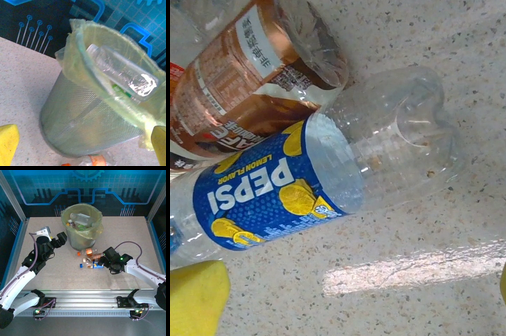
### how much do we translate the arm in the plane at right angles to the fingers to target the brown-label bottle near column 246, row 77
Shift 5.4 cm to the left and 5.5 cm up.

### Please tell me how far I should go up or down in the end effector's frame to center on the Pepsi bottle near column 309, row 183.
Nudge it 1.3 cm up.

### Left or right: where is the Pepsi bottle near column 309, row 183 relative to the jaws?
Left, no doubt.

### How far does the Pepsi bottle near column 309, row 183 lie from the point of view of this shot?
I'd say 12.4 cm.

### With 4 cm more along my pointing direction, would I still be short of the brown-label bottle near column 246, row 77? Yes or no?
yes

